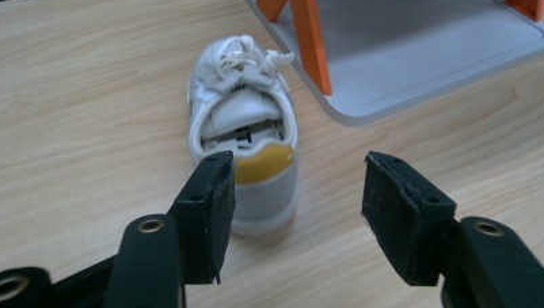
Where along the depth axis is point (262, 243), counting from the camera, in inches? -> 7.3 inches
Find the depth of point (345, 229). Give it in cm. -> 19.0 centimetres
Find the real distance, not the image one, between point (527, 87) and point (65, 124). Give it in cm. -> 39.3 centimetres
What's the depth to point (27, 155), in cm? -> 22.1 centimetres
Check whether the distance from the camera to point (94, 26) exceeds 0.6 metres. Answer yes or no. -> no
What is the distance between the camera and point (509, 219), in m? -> 0.193 metres
